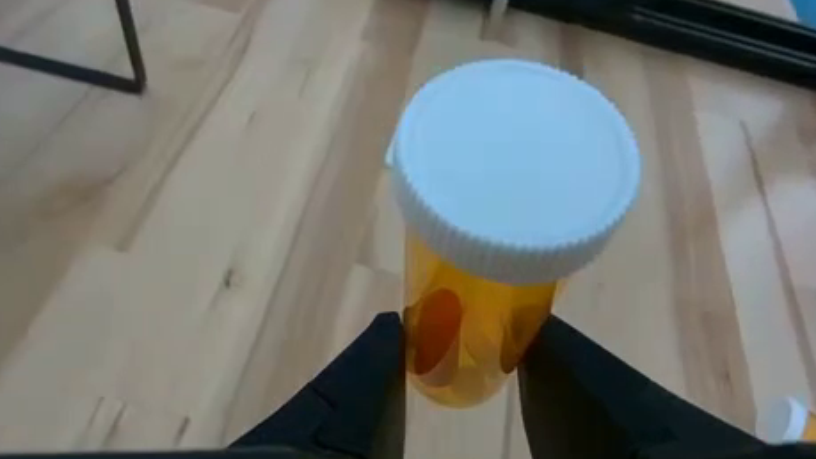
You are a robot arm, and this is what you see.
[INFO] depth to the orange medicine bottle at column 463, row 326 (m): 0.077
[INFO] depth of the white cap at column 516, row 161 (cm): 5.9
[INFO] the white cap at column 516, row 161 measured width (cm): 2.4
